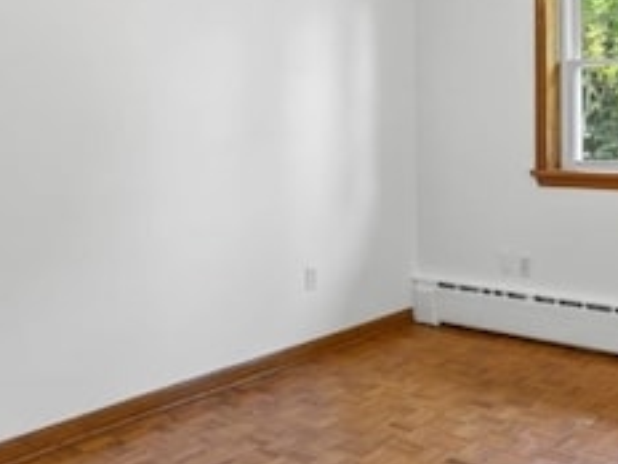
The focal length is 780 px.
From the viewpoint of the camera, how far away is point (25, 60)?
119 inches

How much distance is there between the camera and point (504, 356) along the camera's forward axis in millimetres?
4001

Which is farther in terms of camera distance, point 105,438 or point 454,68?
point 454,68

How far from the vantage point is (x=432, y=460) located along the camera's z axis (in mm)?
2855

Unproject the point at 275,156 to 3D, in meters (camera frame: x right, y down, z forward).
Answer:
(-0.14, -0.39, 3.92)

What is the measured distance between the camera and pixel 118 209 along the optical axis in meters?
3.34

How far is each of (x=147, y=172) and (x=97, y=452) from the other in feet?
3.55

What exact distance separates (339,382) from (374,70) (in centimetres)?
175

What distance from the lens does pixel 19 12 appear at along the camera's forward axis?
2972 mm

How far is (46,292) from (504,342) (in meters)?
2.33

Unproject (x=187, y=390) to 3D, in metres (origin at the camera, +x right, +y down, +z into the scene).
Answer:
(-0.49, 0.66, 3.64)

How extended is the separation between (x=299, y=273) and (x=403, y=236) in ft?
2.82

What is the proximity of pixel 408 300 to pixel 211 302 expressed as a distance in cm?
146

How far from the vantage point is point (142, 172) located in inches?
134

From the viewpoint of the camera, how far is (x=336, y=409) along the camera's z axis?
340 centimetres

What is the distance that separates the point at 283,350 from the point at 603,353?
1.62 metres

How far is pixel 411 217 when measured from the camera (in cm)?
470

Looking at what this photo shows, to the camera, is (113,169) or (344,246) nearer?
(113,169)

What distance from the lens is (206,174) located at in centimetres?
364

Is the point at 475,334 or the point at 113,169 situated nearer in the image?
the point at 113,169

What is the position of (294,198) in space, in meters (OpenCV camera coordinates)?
(-0.05, -0.18, 4.03)
